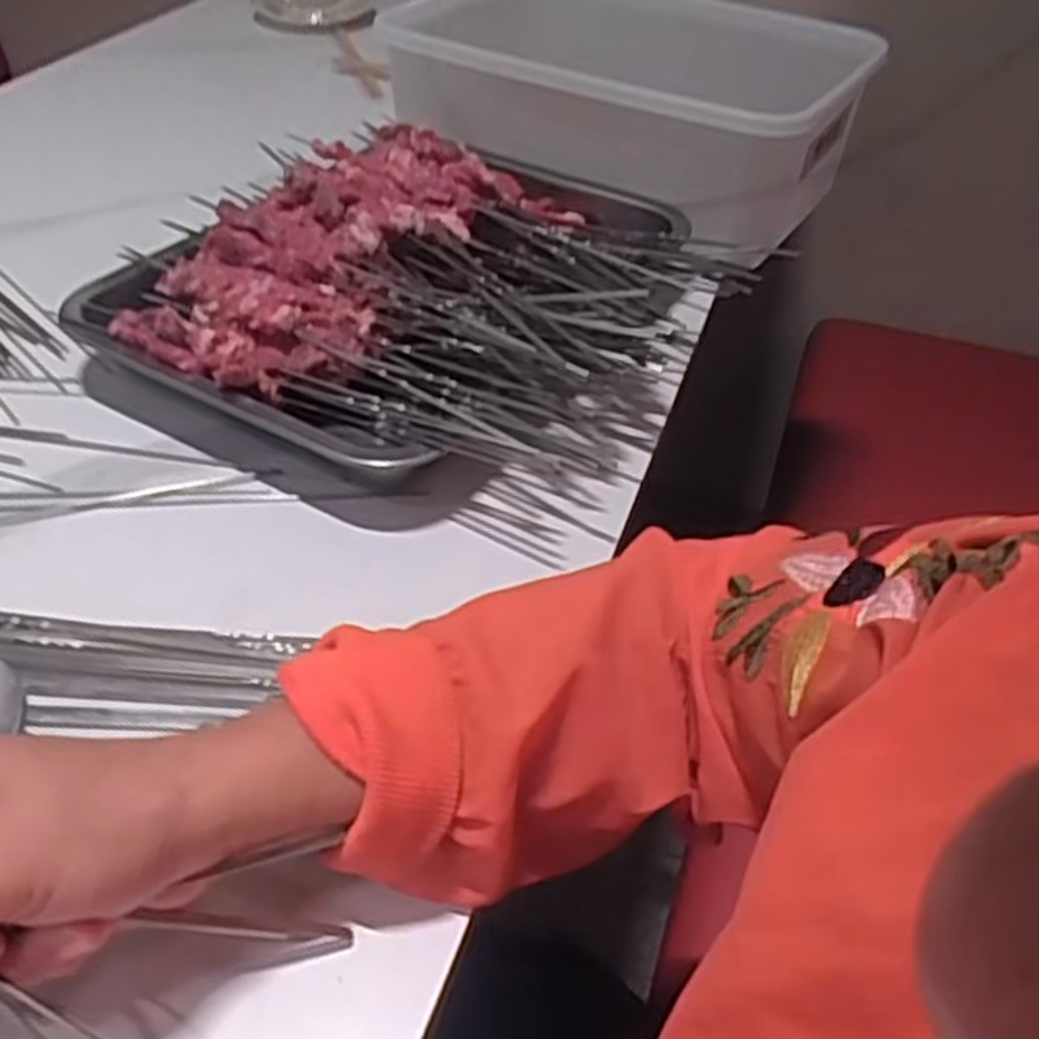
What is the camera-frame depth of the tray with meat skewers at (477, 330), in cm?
64.0
